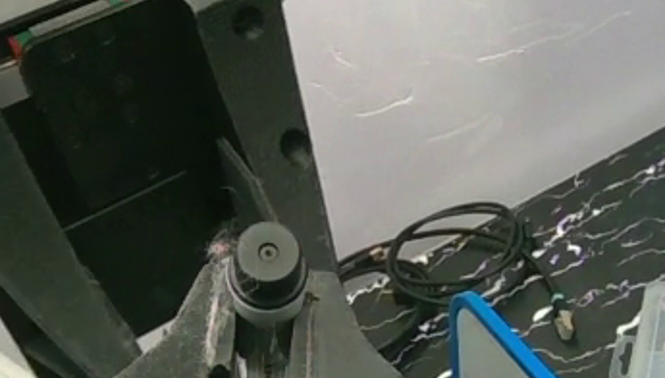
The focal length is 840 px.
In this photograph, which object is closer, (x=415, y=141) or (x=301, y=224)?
(x=301, y=224)

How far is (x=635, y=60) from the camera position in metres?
0.860

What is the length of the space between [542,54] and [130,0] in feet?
2.262

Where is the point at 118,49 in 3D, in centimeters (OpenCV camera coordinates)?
(-4.9, -3.2, 19.1)

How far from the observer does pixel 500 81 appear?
32.78 inches

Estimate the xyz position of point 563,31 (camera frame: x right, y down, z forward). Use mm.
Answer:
(227, -154, 824)

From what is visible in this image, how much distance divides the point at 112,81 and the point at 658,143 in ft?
2.419

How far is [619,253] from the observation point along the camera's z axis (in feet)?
2.410

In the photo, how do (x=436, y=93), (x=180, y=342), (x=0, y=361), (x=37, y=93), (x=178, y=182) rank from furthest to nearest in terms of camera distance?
1. (x=436, y=93)
2. (x=0, y=361)
3. (x=178, y=182)
4. (x=37, y=93)
5. (x=180, y=342)

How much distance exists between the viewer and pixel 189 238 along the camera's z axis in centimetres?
21.6

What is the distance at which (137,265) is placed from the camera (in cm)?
21.0

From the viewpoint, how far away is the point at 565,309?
0.705 meters

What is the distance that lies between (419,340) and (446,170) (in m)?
0.194

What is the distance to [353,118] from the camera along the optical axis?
2.658 ft

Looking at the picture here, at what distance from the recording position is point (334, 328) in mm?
110

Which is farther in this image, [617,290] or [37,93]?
[617,290]

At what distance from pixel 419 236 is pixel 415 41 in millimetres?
200

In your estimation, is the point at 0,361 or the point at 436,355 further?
the point at 436,355

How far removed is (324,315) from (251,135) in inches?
3.51

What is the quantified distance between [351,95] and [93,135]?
24.11 inches

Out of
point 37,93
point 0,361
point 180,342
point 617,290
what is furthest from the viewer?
point 617,290

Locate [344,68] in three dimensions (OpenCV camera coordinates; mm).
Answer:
(10, -113, 783)

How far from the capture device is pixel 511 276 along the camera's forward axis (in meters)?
0.768
